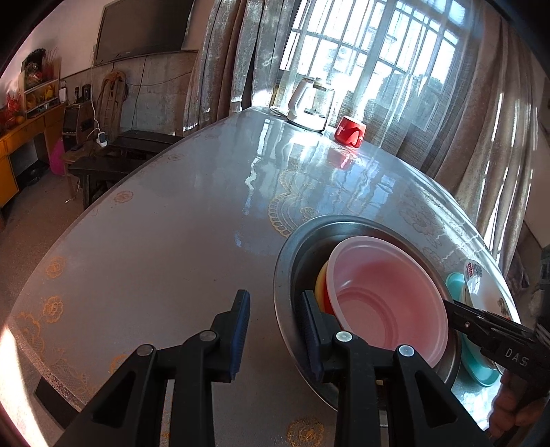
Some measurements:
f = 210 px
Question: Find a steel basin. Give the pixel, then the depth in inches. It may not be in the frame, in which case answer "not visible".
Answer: column 343, row 222, 6.9 inches

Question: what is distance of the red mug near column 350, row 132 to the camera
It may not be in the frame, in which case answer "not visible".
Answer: Looking through the camera, the red mug near column 350, row 132 is about 21.6 inches away.

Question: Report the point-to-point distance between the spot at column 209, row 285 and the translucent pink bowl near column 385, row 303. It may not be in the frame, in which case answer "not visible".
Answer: The vector from the spot at column 209, row 285 to the translucent pink bowl near column 385, row 303 has a length of 6.1 inches.

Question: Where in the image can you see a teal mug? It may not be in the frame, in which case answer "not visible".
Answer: not visible

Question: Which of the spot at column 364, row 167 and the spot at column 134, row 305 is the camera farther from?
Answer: Of the spot at column 364, row 167 and the spot at column 134, row 305, the one sitting further away is the spot at column 364, row 167.

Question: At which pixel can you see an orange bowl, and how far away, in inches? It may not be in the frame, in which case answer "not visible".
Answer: column 321, row 282, 5.1 inches

